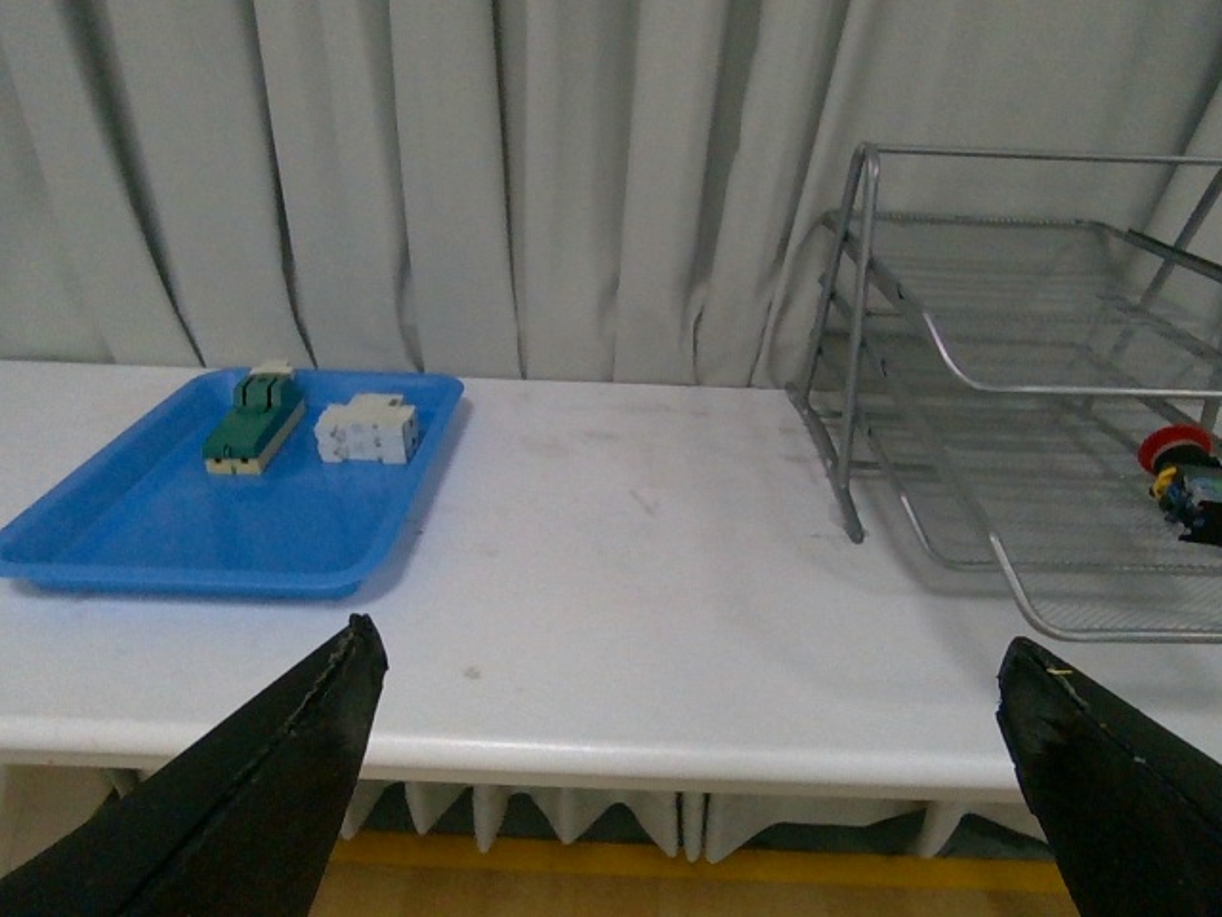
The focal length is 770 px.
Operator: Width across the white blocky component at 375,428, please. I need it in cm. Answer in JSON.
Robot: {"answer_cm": 8.5}
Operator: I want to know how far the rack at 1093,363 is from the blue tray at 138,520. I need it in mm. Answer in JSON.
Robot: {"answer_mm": 823}
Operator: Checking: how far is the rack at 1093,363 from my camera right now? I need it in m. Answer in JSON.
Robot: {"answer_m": 0.695}
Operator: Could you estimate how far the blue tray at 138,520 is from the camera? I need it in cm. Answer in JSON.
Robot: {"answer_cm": 57.6}
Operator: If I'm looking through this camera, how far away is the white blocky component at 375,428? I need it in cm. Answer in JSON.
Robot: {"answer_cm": 65.1}
